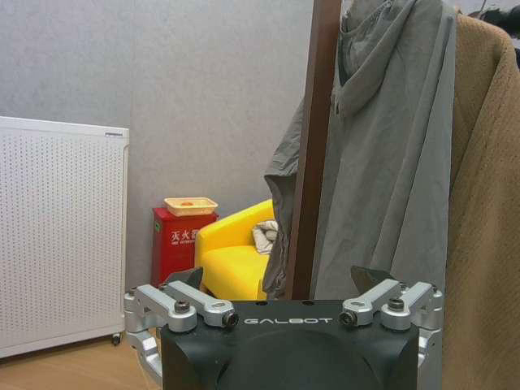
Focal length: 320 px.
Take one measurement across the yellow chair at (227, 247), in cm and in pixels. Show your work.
True size ≈ 36.7 cm
Edge pixels: (196, 244), (256, 250)
Size in pixels = √((256 − 196)² + (250 − 244)²) = 60 px
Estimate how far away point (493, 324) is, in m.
0.385
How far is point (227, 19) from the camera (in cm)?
198.6
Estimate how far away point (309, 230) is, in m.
0.597
